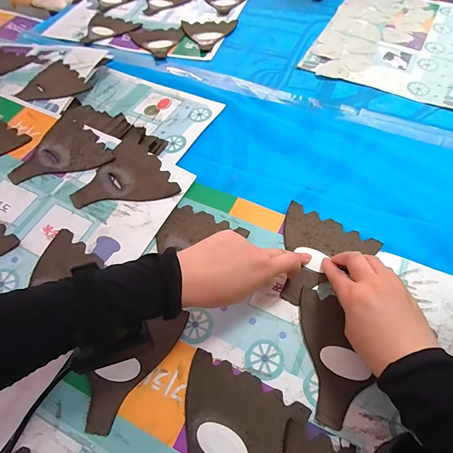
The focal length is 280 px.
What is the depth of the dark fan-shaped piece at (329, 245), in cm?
34.6
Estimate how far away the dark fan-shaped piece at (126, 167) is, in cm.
39.1
